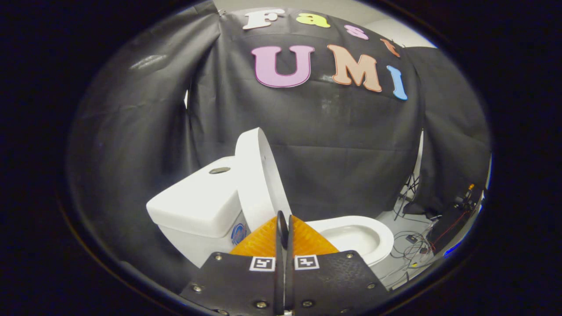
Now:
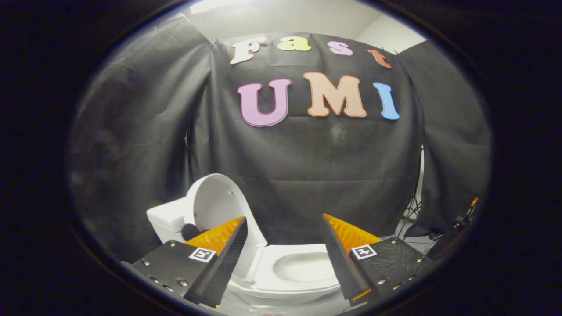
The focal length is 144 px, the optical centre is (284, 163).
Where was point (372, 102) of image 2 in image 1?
[386, 81]
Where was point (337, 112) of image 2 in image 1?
[358, 83]
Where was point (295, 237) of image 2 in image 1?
[310, 209]
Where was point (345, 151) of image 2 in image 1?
[363, 120]
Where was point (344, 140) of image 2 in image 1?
[362, 110]
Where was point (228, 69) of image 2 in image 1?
[240, 33]
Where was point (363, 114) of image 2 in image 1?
[379, 89]
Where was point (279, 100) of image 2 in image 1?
[301, 64]
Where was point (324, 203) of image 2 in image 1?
[342, 171]
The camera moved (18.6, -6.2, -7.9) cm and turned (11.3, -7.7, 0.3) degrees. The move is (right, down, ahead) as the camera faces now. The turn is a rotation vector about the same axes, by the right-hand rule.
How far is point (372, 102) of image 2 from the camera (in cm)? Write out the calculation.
Match in image 1: (386, 81)
Lens distortion: too large to triangulate
Depth by eye ≈ 68.2 cm
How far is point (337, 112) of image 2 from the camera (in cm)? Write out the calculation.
Match in image 1: (358, 83)
Lens distortion: too large to triangulate
Depth by eye ≈ 69.8 cm
